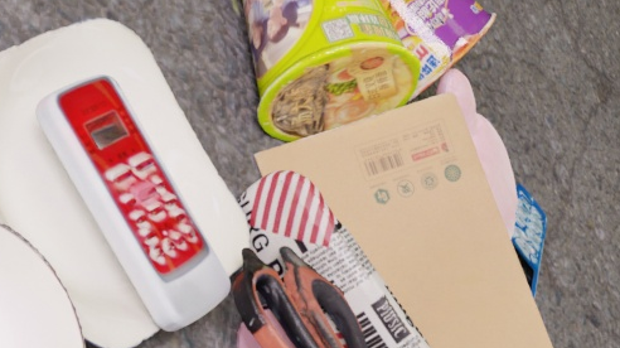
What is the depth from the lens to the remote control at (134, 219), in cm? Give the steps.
Opposite edges: (64, 89), (200, 318)
Real span parallel to the image plane ~ 13.8 cm
Span in the image = sqrt((200 - 64)**2 + (318 - 89)**2) = 266 px
Focal length ~ 1160 px
Depth = focal length * real span / span in the image = 1160 * 13.8 / 266 = 60.2 cm
